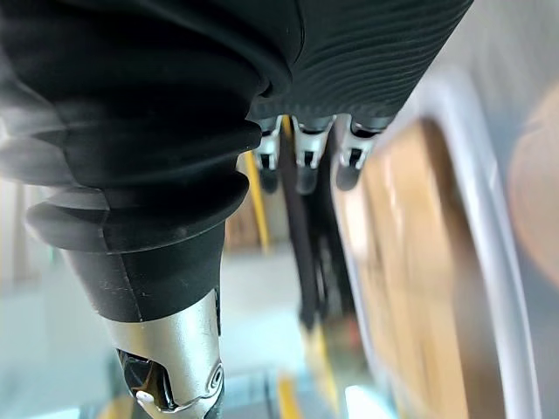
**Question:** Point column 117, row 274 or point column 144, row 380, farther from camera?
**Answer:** point column 144, row 380

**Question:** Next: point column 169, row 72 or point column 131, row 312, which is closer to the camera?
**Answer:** point column 169, row 72

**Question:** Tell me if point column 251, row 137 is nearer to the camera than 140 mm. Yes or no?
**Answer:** yes

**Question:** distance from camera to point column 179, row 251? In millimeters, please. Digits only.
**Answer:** 73

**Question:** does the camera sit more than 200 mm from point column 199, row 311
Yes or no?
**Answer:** no

